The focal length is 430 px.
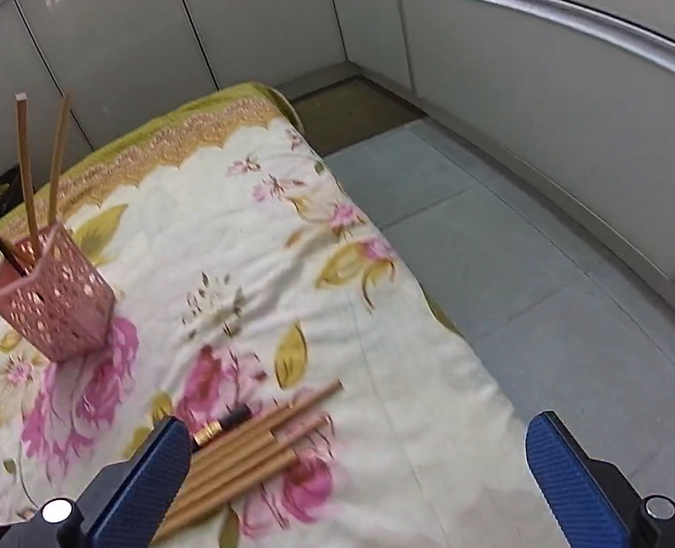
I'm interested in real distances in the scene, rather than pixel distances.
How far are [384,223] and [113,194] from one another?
497 mm

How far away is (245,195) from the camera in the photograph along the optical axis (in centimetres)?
42.5

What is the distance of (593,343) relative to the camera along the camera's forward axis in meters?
0.550

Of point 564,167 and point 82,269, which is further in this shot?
point 564,167

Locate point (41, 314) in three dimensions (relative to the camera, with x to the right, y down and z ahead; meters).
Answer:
(-0.244, 0.028, 0.290)

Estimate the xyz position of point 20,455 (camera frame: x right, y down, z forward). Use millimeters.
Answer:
(-284, 152, 276)

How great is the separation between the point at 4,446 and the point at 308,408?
0.307 m

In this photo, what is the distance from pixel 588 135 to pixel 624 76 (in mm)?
127

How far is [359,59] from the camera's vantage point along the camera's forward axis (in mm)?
1164

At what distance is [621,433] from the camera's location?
0.452 m

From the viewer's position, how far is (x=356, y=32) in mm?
1071

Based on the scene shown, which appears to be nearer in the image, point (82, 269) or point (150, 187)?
point (82, 269)

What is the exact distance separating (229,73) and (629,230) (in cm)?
108.0

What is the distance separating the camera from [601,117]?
484mm

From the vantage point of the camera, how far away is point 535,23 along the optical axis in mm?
501

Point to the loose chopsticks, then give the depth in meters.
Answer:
[256,459], 0.234 meters

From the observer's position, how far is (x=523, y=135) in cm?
67.7

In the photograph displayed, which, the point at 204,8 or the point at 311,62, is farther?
the point at 311,62
